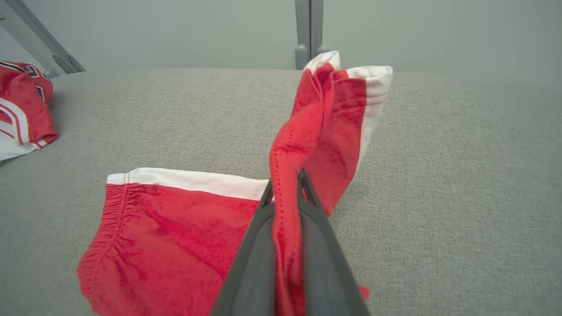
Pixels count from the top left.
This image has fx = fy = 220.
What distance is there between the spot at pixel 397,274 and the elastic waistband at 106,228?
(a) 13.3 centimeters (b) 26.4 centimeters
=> b
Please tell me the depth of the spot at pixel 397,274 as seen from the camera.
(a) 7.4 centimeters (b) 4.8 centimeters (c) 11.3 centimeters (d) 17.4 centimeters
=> d
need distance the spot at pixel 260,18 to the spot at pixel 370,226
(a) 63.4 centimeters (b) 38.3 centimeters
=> a
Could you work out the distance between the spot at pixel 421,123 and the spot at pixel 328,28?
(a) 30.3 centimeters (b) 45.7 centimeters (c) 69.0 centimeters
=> b
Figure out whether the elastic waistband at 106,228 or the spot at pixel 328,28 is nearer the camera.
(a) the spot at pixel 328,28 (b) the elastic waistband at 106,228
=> b
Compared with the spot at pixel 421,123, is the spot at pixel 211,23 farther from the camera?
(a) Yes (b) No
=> a
